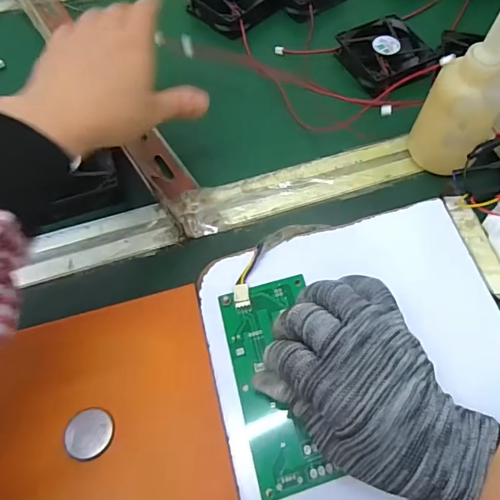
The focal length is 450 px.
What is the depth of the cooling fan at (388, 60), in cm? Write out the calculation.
Edge pixels: (336, 37), (440, 56)
Actual span ≈ 11.4 cm
Apparent span = √((440 - 336)² + (56 - 37)²) = 106 px
Distance = focal length × actual span / apparent span = 450 × 11.4 / 106 = 48.4 cm
